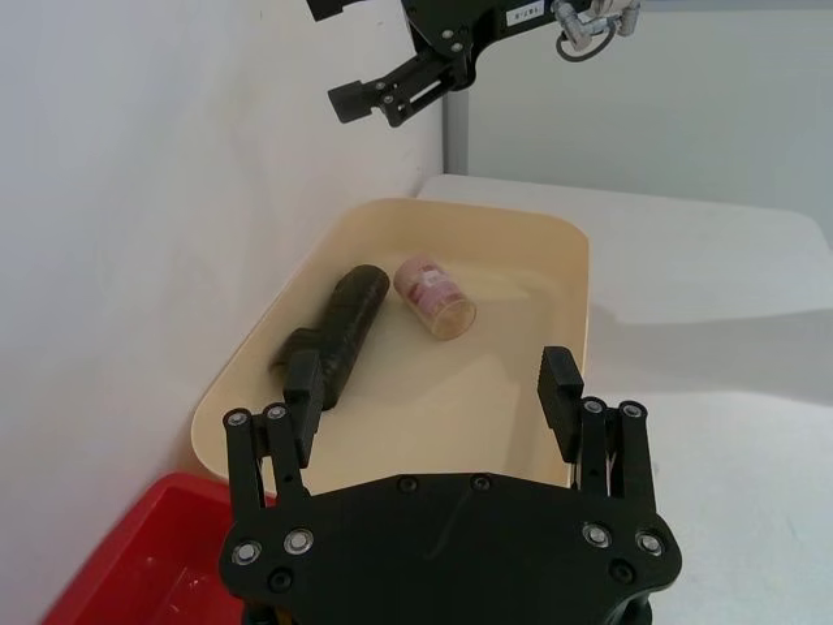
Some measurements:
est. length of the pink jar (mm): 90
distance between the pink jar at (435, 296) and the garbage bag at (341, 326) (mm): 93
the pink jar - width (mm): 48
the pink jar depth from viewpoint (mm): 476
